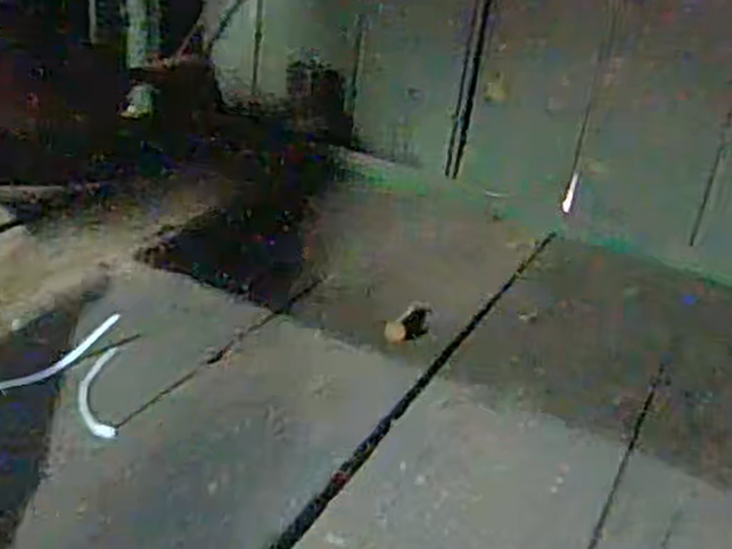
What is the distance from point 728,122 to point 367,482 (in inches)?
15.03

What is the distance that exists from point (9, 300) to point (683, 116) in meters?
0.436

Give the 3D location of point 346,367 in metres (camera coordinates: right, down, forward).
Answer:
(-0.009, 0.044, 0.415)

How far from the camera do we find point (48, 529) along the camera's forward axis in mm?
299

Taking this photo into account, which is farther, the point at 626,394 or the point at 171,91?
the point at 171,91

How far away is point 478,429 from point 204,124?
427mm

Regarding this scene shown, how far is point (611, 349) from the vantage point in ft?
1.471

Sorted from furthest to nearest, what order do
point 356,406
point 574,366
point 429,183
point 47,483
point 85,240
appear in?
point 429,183 > point 85,240 > point 574,366 > point 356,406 > point 47,483

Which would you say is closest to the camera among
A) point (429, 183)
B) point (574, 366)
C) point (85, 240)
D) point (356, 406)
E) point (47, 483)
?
point (47, 483)

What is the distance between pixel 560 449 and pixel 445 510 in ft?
0.233

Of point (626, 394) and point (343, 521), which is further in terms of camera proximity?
point (626, 394)

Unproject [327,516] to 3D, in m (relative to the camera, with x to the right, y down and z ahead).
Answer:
(-0.014, 0.089, 0.324)

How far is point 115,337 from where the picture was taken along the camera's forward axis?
41.7 centimetres

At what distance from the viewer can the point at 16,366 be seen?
40.4cm

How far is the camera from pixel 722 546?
336 millimetres

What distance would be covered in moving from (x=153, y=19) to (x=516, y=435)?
47.3 cm

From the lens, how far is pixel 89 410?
36.3 cm

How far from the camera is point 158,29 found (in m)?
0.696

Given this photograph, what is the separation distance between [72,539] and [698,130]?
472 millimetres

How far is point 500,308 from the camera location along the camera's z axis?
0.481 meters

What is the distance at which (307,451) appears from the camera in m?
0.357

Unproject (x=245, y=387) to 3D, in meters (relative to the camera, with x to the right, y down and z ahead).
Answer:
(-0.054, 0.050, 0.390)

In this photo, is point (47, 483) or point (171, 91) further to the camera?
point (171, 91)
